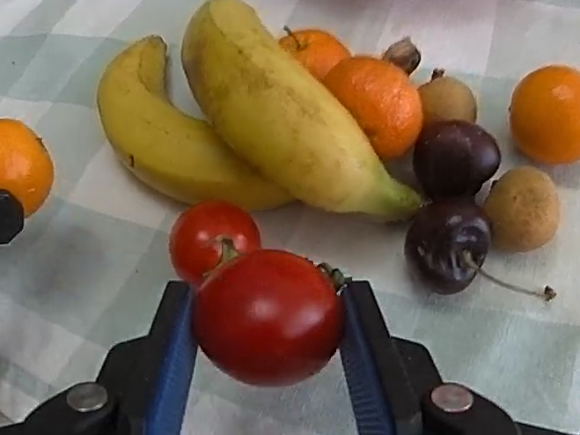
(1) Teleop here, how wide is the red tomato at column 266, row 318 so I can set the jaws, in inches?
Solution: 1.2 inches, roughly.
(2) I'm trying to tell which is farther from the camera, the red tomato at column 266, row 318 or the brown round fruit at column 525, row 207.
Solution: The brown round fruit, by depth.
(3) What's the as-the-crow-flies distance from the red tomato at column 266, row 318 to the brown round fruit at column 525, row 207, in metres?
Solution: That's roughly 0.096 metres.
